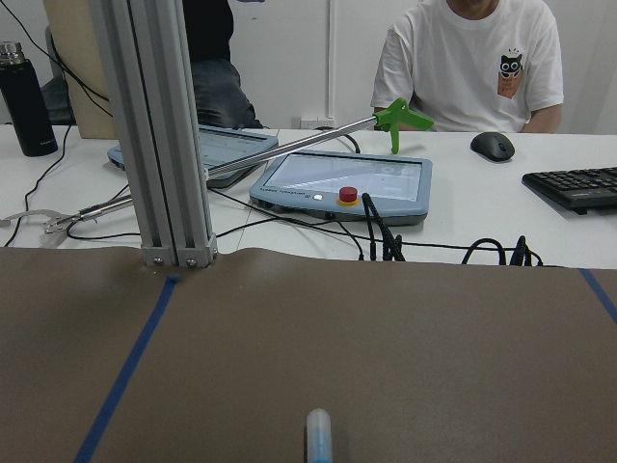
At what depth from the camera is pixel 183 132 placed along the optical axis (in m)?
0.366

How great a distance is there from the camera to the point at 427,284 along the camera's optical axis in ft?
1.393

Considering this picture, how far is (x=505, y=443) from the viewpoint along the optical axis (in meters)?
0.287

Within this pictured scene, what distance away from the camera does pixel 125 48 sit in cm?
33.4

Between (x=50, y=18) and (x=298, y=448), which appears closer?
(x=298, y=448)

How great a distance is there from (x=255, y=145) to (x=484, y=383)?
2.306ft

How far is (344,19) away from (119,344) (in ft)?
6.756

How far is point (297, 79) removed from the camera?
2216 mm

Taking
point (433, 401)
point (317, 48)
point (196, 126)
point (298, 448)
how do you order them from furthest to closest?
point (317, 48) > point (196, 126) > point (433, 401) > point (298, 448)

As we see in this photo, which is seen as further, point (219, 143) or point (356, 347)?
point (219, 143)

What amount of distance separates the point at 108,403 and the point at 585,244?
0.672 metres

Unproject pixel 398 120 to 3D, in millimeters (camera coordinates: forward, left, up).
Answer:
(912, -184, 225)

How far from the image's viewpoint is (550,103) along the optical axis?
1219mm

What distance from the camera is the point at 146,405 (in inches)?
12.23

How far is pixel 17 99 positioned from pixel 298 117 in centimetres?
154.9

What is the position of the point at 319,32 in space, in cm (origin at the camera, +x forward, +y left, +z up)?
(210.9, -5.1, 93.7)

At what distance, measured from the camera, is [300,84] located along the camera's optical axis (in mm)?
2228

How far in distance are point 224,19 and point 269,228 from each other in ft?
3.027

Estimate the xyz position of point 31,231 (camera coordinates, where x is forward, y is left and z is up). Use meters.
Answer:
(0.701, 0.438, -0.002)

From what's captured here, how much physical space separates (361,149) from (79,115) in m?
0.642

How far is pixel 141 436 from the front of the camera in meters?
0.291

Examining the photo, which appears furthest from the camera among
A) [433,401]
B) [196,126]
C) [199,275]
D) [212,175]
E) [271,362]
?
[212,175]

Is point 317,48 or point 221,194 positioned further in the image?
point 317,48
